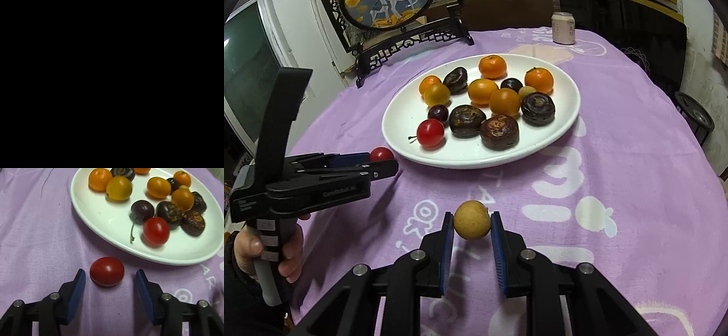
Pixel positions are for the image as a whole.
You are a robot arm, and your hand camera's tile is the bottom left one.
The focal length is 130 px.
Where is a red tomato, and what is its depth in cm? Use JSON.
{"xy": [107, 271], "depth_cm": 11.2}
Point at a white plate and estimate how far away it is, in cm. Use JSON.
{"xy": [106, 218], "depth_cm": 16.5}
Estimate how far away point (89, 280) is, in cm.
12.7
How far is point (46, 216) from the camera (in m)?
0.169
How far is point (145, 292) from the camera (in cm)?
8.8
